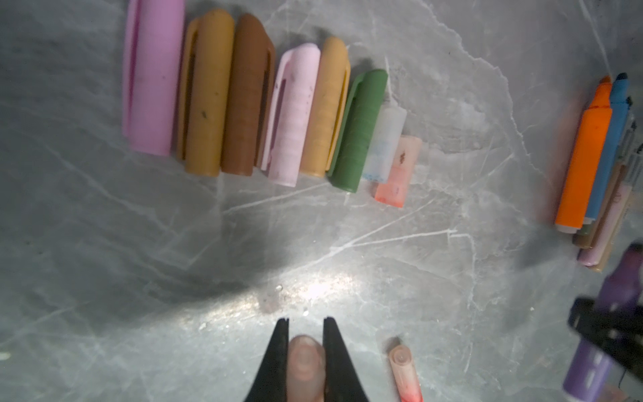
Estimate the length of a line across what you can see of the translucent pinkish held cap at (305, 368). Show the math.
True span ≈ 1.1 cm
Edges: (287, 368), (325, 369)
Apparent span = √((325 - 287)² + (369 - 368)²) = 38 px
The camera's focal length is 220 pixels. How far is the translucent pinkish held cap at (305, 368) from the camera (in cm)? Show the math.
Distance = focal length · true span / apparent span = 220 · 1.1 / 38 = 6.4 cm
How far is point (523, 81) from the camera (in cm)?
16.1
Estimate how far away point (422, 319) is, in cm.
16.4
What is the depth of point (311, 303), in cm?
12.9
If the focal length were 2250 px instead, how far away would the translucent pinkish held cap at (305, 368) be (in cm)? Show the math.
Distance = focal length · true span / apparent span = 2250 · 1.1 / 38 = 65.1 cm
